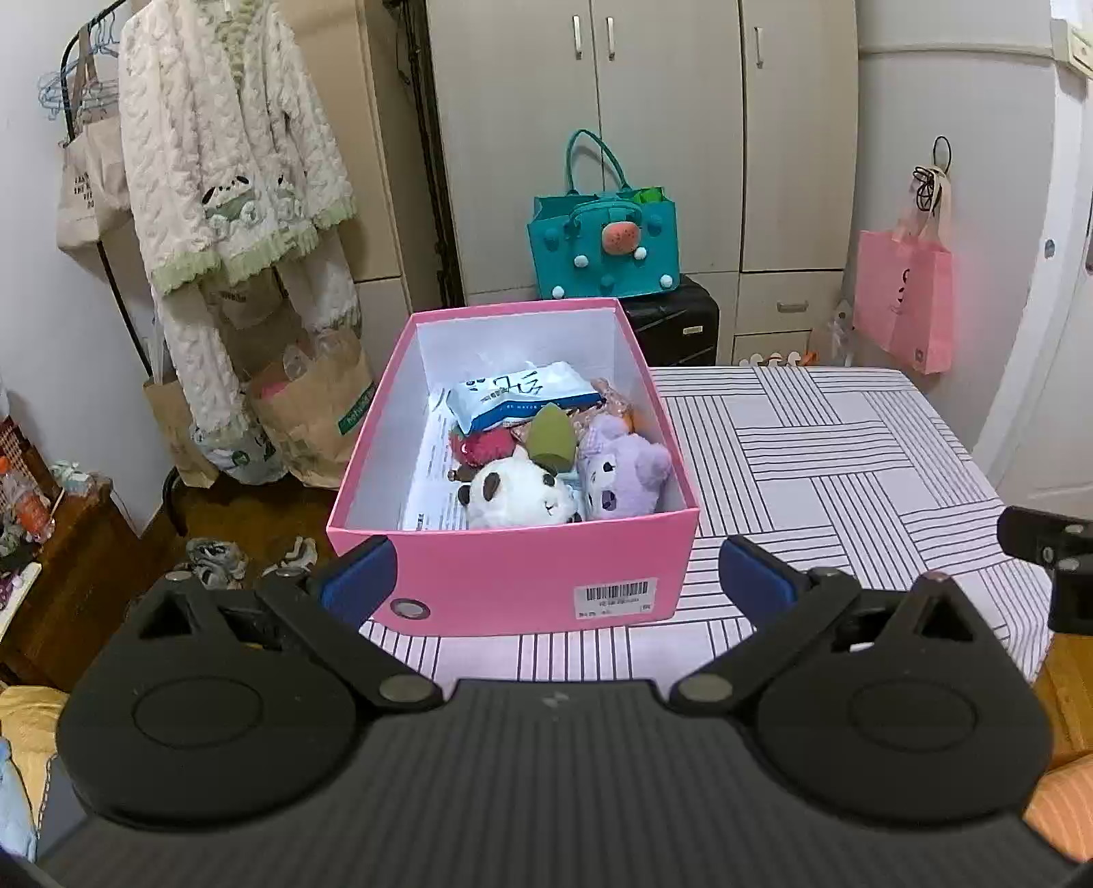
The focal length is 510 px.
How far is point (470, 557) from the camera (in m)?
0.266
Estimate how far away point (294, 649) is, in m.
0.071
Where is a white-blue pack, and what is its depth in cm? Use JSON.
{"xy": [522, 396], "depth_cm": 42.3}
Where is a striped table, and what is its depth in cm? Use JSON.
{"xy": [853, 478], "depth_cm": 41.6}
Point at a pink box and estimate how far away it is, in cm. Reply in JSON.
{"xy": [518, 581], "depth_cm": 28.2}
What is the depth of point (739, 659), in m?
0.064
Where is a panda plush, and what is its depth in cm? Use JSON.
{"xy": [516, 494], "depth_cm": 33.9}
